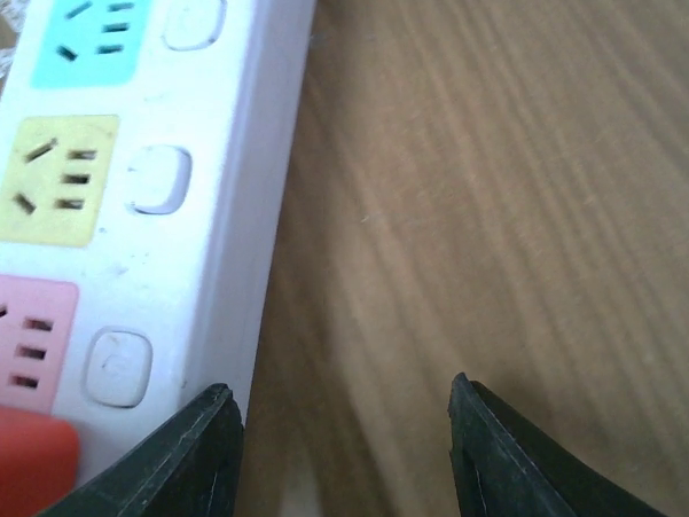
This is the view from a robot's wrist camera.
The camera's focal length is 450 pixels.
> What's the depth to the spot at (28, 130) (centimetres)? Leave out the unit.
10.9
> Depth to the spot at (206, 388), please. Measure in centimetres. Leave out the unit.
8.7
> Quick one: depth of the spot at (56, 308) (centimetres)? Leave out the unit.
9.6
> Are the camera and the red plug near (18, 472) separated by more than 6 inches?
no
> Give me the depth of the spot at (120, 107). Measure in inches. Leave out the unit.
4.1
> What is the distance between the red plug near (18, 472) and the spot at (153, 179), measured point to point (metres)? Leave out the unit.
0.058
